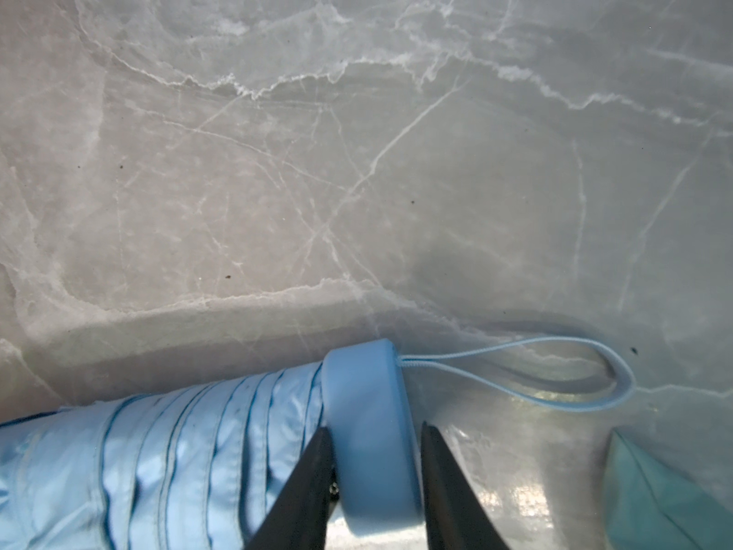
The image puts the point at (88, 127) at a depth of 15.2 cm.
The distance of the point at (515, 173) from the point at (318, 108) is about 8.0 cm.
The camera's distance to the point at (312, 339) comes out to 12.7 cm.
